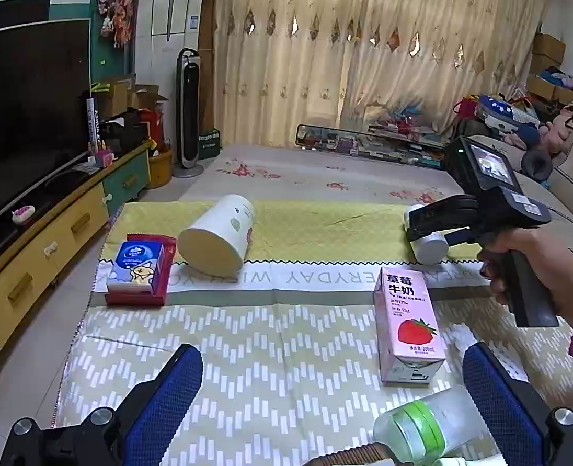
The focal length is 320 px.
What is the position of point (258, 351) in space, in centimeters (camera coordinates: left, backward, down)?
(2.7, -27.6, 10.5)

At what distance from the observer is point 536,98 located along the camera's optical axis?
6.277ft

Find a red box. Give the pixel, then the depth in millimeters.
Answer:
[165,271], 345 millimeters

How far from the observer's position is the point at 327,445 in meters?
0.20

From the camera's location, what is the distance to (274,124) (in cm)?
277.8

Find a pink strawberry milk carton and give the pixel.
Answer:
(408, 324)

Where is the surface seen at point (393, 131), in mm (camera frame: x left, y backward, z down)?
(-875, -2514, -871)

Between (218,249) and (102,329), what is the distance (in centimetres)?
15.0

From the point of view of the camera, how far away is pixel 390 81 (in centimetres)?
251.2

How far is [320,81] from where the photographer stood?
8.574 feet

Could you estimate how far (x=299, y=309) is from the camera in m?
0.32

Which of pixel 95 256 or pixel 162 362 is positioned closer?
pixel 162 362

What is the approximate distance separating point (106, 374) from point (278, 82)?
108.75 inches

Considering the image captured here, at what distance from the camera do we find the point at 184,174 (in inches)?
91.30

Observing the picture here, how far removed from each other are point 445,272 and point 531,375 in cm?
18.1

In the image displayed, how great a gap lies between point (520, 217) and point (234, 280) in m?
0.30

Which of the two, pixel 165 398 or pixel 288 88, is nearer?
pixel 165 398

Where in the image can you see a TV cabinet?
(18, 272)

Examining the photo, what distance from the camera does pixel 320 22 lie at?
2307 millimetres

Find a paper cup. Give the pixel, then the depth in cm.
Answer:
(217,240), 32.9 cm

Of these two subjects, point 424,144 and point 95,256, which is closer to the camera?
point 95,256
